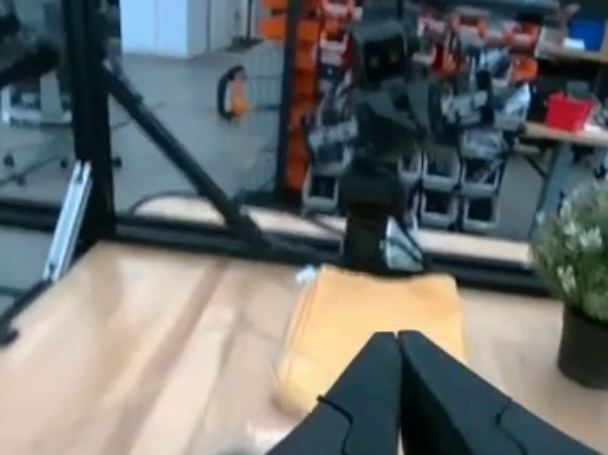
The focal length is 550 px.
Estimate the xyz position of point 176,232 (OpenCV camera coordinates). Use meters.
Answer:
(-0.171, 0.008, 0.762)

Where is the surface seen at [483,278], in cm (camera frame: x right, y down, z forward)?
(24.1, 6.8, 71.7)

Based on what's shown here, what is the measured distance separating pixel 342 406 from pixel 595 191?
0.521 m

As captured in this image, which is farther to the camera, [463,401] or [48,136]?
[48,136]

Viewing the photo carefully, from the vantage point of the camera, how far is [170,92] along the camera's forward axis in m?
4.319

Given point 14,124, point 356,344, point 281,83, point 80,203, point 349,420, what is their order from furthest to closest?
point 14,124
point 281,83
point 80,203
point 356,344
point 349,420

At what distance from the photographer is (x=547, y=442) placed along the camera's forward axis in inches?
2.33

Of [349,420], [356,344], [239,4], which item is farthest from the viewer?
[239,4]

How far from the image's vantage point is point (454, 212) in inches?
87.63

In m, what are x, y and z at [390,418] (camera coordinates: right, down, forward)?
(0.011, 0.024, 0.067)

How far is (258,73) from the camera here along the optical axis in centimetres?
260.7

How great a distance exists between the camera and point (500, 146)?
205.5 cm

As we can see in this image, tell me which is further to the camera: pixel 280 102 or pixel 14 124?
pixel 14 124

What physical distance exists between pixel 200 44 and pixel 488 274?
4.683 meters

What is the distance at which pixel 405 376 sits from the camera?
8.3 cm

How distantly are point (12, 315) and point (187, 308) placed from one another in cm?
17.6

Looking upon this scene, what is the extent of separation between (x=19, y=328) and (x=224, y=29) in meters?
4.841

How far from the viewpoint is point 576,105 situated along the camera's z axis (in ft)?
6.852

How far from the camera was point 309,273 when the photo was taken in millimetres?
714

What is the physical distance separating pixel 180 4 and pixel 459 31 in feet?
10.962

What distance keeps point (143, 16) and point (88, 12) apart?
14.924 feet

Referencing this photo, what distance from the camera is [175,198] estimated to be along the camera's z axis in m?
0.877

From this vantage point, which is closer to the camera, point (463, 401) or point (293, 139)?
point (463, 401)
